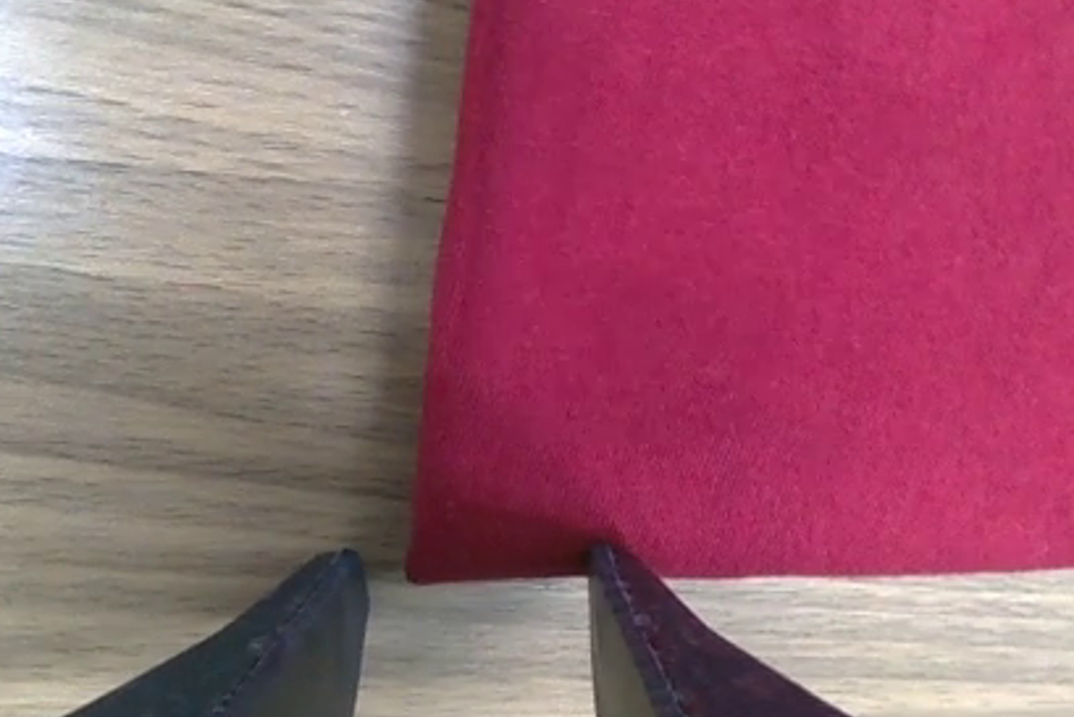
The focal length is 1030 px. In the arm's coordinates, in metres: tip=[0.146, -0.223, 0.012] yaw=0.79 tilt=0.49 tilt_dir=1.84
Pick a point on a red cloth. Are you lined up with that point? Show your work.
Red cloth: at (894, 232)
Where the gripper would land: (473, 570)
Error right in the picture ≈ 0.059 m
Error up in the picture ≈ 0.047 m
Picture right, in the arm's axes = (cos(yaw), sin(yaw)) = (cos(0.79), sin(0.79)) = (0.704, 0.710)
Picture up, in the arm's axes = (-sin(yaw), cos(yaw)) = (-0.710, 0.704)
Move = error right × picture right + error up × picture up = 0.059 × (0.704, 0.710) + 0.047 × (-0.710, 0.704) = (0.008, 0.075) m
Goal = tip + move = (0.146, -0.223) + (0.008, 0.075) = (0.154, -0.148) m
Distance to move = √(0.008² + 0.075²) = 0.075 m
Lined up (within 0.02 m)? 0.075 ≥ 0.02, so no
